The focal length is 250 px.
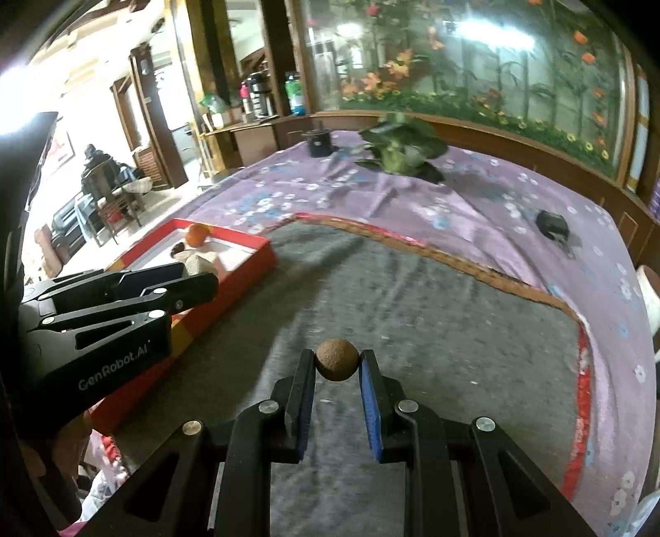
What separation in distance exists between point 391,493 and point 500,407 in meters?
0.097

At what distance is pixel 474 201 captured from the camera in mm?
333

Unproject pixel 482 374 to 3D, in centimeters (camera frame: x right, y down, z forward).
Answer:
(11.4, 6.1, 16.3)

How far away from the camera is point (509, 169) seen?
423mm

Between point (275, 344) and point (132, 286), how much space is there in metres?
0.120

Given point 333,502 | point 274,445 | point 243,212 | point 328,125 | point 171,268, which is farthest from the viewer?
point 328,125

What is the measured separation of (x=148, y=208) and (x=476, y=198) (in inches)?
147.50

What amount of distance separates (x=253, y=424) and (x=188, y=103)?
262.2 cm

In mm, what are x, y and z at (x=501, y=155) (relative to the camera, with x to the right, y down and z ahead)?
(798, -655, 872)

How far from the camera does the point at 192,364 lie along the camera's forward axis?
7.57 inches

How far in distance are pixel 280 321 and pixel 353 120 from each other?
4.530 feet

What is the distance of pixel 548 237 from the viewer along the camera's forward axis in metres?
0.261

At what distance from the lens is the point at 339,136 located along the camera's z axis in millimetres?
633

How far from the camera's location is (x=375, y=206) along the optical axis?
33.6 cm

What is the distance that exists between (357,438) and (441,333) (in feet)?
0.347

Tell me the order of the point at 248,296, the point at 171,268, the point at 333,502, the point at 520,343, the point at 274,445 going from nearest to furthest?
the point at 274,445 → the point at 333,502 → the point at 171,268 → the point at 520,343 → the point at 248,296

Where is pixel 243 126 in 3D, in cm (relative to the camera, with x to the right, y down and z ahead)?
(-59.9, -112.7, 136.5)

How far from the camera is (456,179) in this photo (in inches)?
15.35

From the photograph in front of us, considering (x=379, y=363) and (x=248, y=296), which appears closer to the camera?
(x=379, y=363)

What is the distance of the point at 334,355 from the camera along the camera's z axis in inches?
4.34

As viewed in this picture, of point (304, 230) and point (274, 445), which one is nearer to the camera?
point (274, 445)

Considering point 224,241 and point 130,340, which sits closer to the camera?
point 130,340

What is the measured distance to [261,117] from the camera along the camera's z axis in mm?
1430
